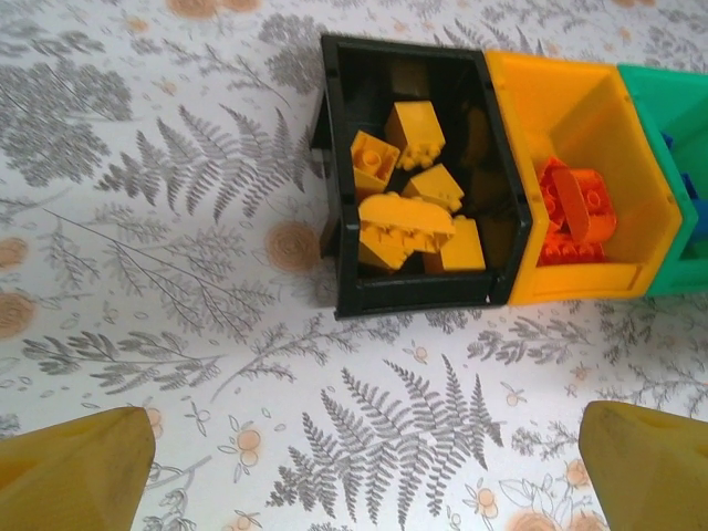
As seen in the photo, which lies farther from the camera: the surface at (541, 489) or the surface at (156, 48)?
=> the surface at (156, 48)
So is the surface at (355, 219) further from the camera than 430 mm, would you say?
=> no
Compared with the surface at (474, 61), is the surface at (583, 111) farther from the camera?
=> yes
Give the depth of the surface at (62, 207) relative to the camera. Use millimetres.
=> around 279 mm
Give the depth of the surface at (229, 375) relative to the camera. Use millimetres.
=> around 267 mm
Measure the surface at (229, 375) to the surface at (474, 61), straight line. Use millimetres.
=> around 271 mm
